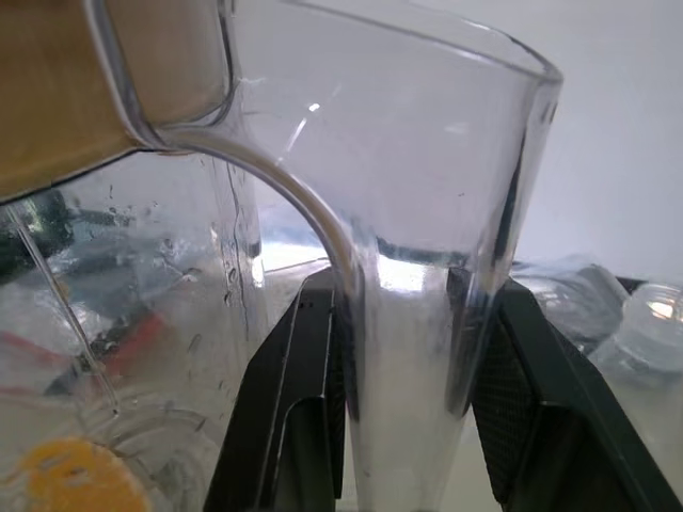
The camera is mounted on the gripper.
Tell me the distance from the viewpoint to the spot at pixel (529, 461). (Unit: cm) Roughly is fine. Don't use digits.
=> Six centimetres.
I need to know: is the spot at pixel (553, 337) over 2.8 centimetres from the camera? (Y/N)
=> Y.
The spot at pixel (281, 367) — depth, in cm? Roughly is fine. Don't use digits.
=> Six centimetres.
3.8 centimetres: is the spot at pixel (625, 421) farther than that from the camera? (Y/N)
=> Y.
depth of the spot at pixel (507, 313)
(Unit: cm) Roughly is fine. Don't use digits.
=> Seven centimetres.
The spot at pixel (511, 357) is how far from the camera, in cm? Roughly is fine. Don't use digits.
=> Six centimetres.
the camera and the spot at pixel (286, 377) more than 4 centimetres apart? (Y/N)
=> Y.
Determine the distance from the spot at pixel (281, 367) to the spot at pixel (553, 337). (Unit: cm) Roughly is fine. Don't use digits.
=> Four centimetres.
